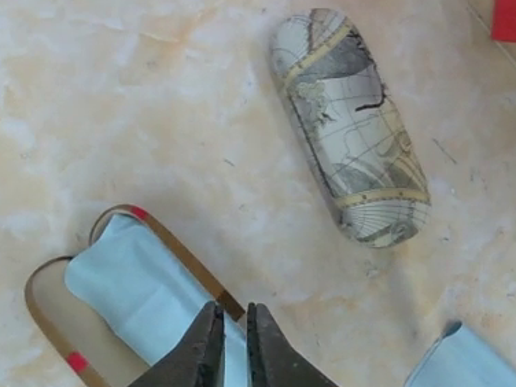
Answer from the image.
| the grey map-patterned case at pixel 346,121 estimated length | 16 cm |
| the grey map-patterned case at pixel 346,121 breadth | 6 cm |
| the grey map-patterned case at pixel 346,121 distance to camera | 32 cm |
